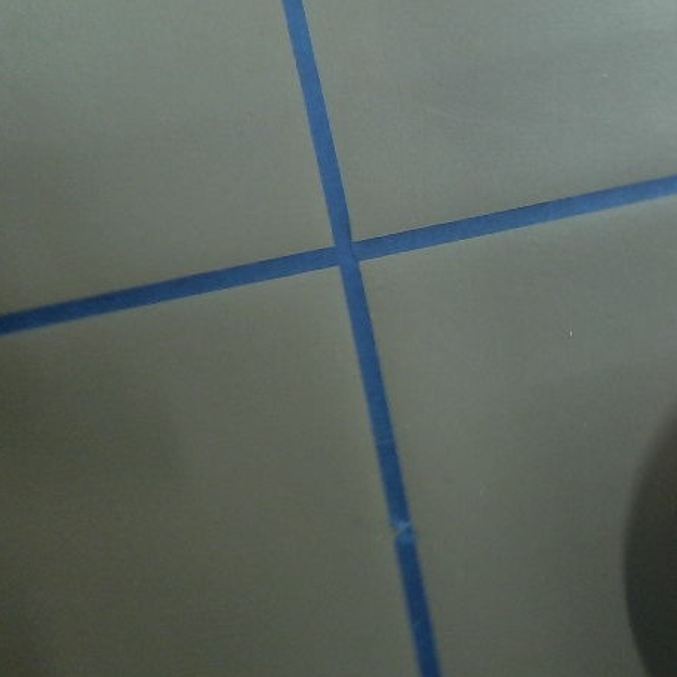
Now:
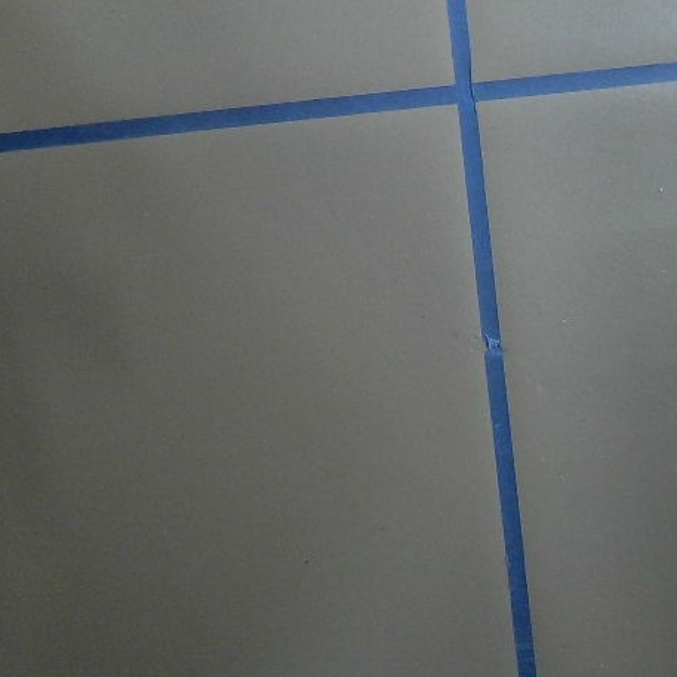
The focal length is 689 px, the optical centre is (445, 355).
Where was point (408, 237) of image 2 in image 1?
[297, 415]
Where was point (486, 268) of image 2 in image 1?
[388, 440]
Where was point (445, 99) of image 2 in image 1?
[325, 263]
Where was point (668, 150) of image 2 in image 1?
[572, 290]
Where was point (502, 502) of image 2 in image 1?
out of view
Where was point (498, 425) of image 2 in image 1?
[420, 620]
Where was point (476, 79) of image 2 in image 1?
[356, 238]
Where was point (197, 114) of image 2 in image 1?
[55, 307]
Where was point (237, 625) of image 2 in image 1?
out of view
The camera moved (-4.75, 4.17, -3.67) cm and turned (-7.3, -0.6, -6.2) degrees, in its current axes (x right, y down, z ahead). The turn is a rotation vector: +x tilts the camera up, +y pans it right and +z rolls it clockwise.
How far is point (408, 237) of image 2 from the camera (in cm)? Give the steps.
In image 1: (297, 415)
Lens distortion: small
With the camera's turn undone = (297, 415) rotated by (7.3, 0.6, 6.2) degrees = (304, 311)
Disparity in x = 304 − 408 = -104 px
Pixels from centre = 304 − 445 = -141 px
Depth = (focal length × move right − pixels from centre × move ahead) / disparity = (689 × (-4.75) − (-141) × (-3.67)) / (-104) = (-3272.75 − 517.47) / (-104) = -3790.22 / (-104) = 36.4 cm
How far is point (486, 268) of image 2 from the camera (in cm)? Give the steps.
In image 1: (388, 440)
Lens distortion: small
With the camera's turn undone = (388, 440) rotated by (7.3, 0.6, 6.2) degrees = (392, 346)
Disparity in x = 392 − 486 = -94 px
Pixels from centre = 392 − 445 = -53 px
Depth = (focal length × move right − pixels from centre × move ahead) / disparity = (689 × (-4.75) − (-53) × (-3.67)) / (-94) = (-3272.75 − 194.51) / (-94) = -3467.26 / (-94) = 36.9 cm
